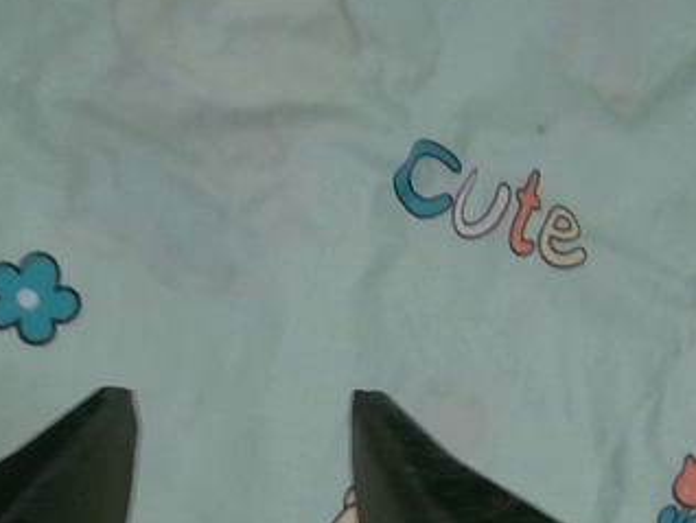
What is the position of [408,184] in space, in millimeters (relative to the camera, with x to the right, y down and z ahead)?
(19, -24, 280)

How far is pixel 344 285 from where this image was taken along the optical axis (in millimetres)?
271

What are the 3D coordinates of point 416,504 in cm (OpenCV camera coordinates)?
(0.7, 2.6, 9.1)

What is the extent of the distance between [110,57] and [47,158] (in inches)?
1.27

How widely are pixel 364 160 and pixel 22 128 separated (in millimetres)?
104

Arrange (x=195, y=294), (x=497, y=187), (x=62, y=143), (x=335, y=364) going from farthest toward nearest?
(x=497, y=187) → (x=335, y=364) → (x=195, y=294) → (x=62, y=143)

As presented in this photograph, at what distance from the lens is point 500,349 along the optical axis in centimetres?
30.5

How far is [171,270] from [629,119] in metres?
0.184

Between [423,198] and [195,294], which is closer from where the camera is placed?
[195,294]

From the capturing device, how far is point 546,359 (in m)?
0.317

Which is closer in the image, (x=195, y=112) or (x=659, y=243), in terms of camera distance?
(x=195, y=112)

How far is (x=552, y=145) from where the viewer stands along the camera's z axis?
310mm

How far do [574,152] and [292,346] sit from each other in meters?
0.128

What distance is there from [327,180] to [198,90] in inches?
1.91

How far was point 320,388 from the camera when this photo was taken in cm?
26.9

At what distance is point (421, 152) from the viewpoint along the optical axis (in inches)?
11.08

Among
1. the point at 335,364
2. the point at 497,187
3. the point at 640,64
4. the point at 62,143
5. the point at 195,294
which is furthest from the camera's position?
the point at 640,64

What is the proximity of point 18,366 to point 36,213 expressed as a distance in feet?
0.135

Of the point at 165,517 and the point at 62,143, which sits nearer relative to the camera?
the point at 62,143

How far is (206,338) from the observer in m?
0.248

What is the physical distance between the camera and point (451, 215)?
29.0 centimetres

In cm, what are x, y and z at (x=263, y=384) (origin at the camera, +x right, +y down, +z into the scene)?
(-2.6, 3.7, 25.9)

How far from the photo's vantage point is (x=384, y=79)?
0.272m
